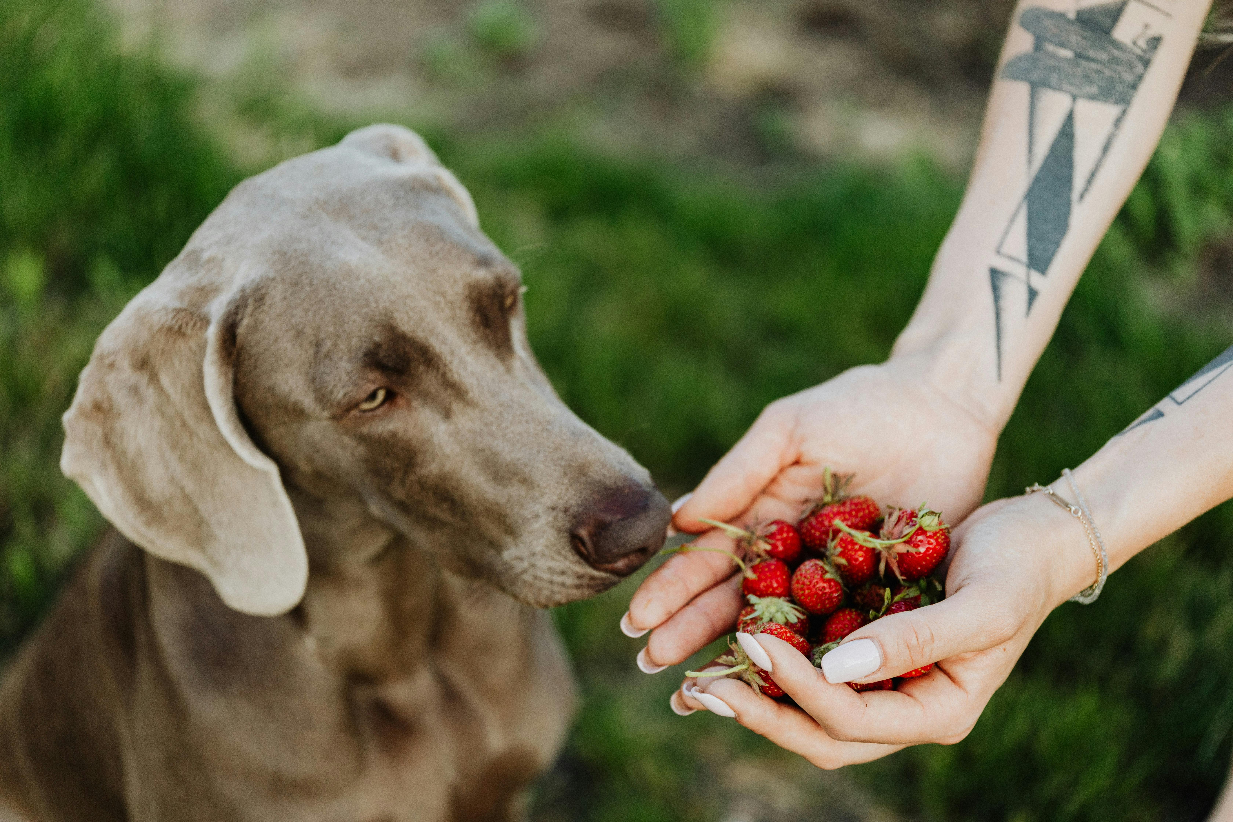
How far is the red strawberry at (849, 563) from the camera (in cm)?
77.0
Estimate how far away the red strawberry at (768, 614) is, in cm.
76.2
